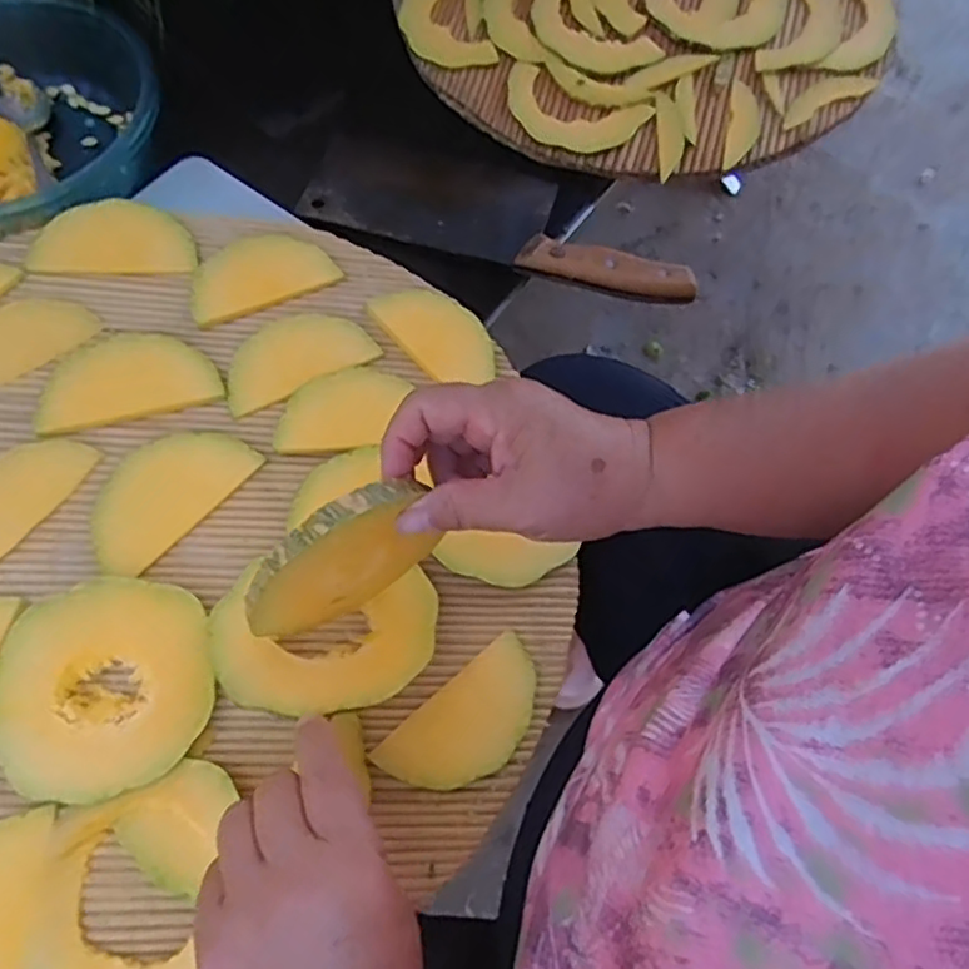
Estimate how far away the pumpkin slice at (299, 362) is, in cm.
48.6
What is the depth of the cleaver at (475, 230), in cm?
60.5
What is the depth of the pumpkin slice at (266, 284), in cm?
50.1
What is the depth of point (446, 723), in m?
0.411
